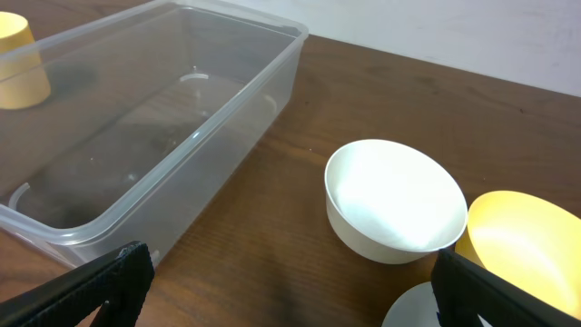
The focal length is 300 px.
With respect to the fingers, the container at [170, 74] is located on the left.
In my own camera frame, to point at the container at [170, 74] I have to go up.
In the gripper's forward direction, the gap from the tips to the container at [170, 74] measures 324 mm.
